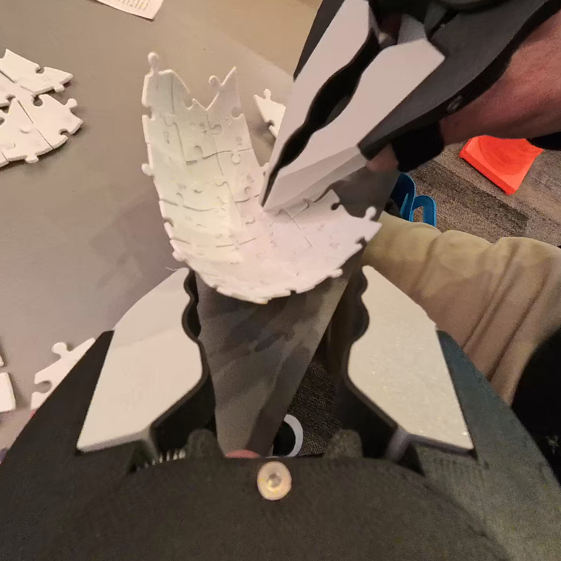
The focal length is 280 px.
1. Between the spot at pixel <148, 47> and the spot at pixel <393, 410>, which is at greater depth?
the spot at pixel <148, 47>
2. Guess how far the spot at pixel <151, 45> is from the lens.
around 0.211 metres
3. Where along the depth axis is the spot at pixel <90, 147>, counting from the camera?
around 0.175 metres
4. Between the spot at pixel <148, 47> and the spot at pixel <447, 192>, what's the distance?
around 1.316 metres
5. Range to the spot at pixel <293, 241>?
around 0.160 metres
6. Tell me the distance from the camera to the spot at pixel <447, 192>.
around 1.218 metres
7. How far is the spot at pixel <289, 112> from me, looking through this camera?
around 0.148 metres
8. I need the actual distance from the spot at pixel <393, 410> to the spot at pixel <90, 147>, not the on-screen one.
around 0.216 metres
